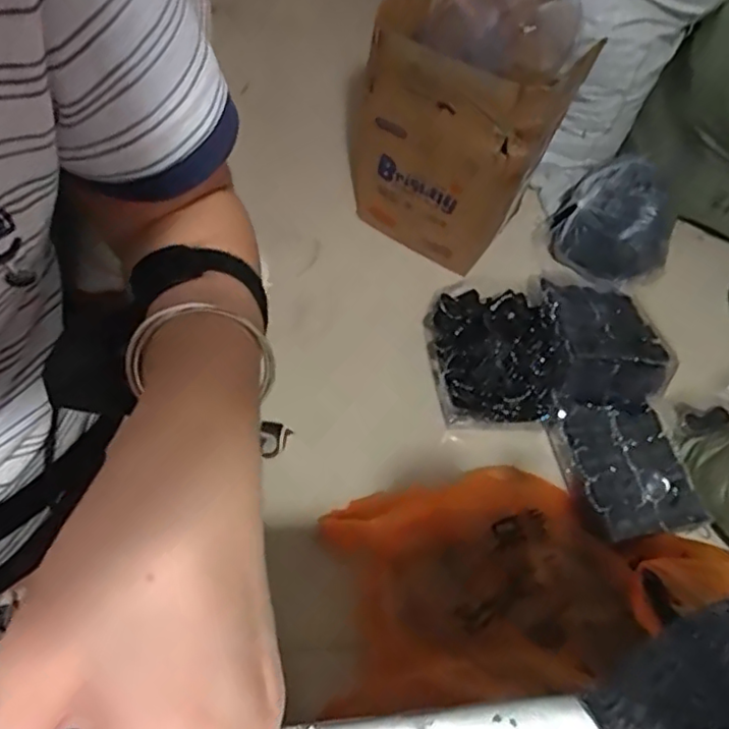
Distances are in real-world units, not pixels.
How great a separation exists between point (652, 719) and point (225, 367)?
250 mm

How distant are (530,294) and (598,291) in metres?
0.14

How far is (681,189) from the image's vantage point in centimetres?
136.9

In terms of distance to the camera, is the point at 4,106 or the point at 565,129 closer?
the point at 4,106

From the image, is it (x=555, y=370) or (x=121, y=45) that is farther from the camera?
(x=555, y=370)

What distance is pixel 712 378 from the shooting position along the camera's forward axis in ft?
4.01

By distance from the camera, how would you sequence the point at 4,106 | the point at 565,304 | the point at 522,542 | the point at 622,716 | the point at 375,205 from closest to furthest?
the point at 4,106 < the point at 622,716 < the point at 522,542 < the point at 565,304 < the point at 375,205

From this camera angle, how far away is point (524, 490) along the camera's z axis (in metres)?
1.04

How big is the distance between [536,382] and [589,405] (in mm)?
99

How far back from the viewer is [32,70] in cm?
20.9

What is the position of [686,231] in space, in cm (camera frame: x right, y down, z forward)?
(76.5, -31.5, 148.1)

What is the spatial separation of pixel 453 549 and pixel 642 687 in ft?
2.28

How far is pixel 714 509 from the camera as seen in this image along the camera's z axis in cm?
106.7

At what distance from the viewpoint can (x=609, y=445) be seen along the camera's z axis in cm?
108.3

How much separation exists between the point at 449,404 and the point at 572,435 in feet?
0.73

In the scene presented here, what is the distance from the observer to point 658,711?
0.28 meters

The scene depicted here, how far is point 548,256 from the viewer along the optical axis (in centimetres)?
139.1

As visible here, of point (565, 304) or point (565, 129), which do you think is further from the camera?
point (565, 129)

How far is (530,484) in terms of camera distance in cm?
105.2

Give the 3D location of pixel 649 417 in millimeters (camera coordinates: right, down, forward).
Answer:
(506, 95, 1110)

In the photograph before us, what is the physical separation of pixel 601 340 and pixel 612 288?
0.686 ft

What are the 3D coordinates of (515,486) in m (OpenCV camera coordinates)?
(0.254, 0.204, 1.047)

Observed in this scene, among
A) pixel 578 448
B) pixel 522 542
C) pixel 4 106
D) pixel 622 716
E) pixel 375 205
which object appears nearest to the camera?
pixel 4 106
